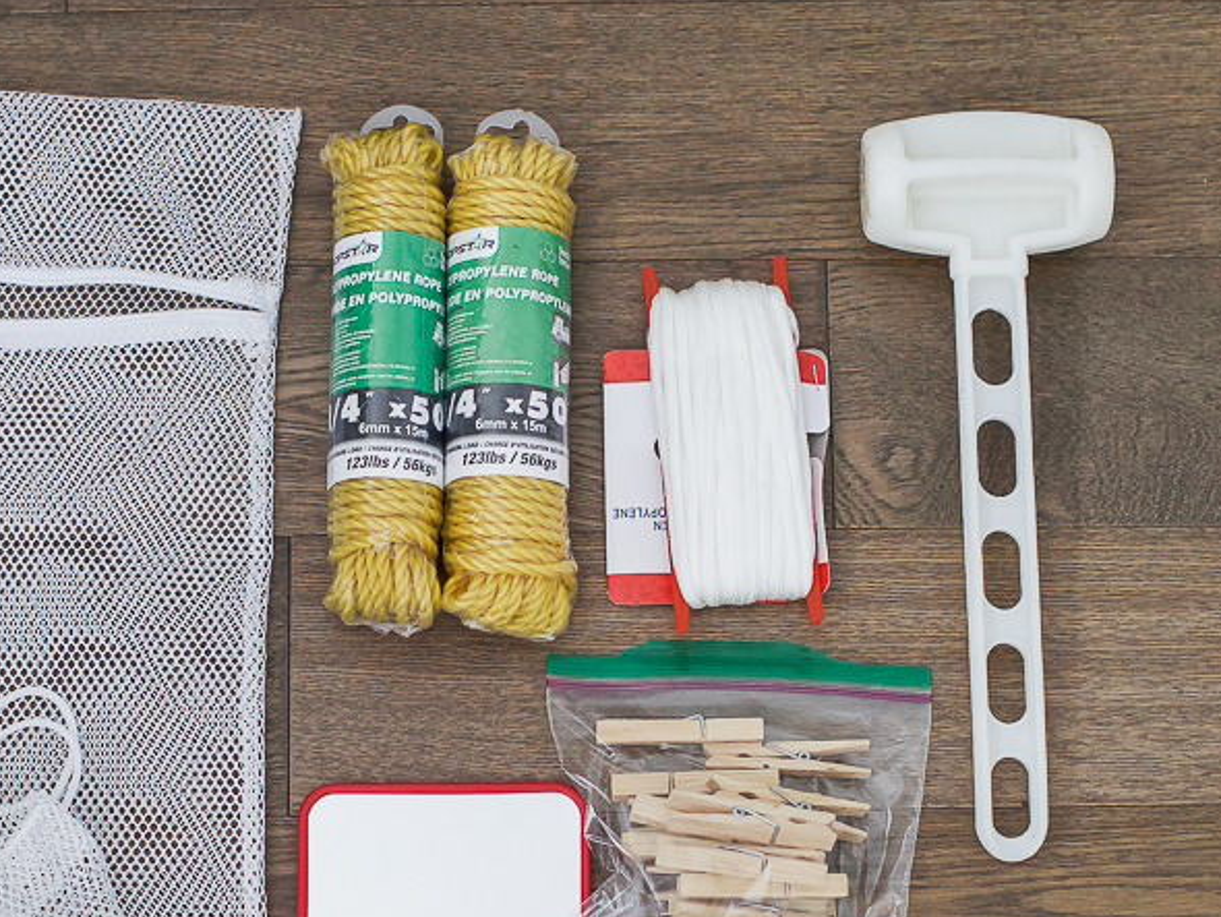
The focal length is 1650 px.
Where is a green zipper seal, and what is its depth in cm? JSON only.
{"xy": [739, 663], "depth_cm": 72.0}
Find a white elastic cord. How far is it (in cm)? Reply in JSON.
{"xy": [733, 441], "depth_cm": 69.6}
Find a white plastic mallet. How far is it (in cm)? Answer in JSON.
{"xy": [992, 251], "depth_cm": 72.9}
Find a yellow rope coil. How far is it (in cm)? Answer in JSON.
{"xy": [388, 504], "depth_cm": 68.8}
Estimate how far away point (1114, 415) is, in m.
0.746
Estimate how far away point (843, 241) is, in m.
0.755
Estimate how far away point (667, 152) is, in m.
0.757
